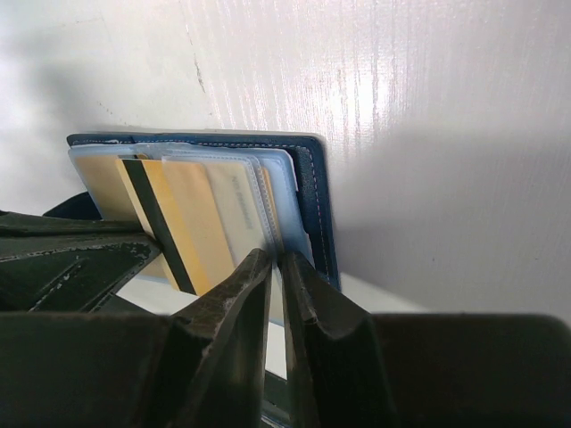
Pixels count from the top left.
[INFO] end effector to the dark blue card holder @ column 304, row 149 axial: 1.2 centimeters
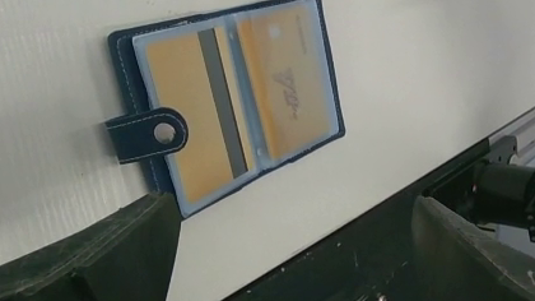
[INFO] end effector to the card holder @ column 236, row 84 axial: 12.5 centimeters
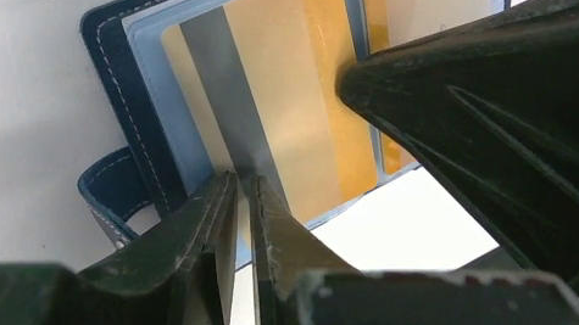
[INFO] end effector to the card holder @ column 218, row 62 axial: 1.5 centimeters
